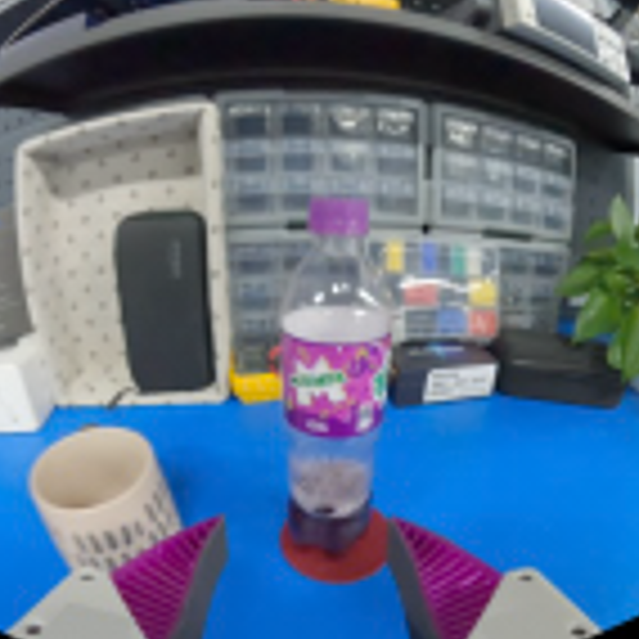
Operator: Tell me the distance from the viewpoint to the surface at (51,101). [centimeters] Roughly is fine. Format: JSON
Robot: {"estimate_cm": 45}
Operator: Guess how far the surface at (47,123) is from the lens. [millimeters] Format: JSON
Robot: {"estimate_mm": 527}
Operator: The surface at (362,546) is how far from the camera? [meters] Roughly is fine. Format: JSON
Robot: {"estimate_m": 0.26}
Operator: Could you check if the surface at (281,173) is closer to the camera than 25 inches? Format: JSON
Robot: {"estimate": true}
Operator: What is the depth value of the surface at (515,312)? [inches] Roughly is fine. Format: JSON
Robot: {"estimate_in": 23}
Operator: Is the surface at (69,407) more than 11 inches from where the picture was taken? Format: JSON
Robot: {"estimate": true}
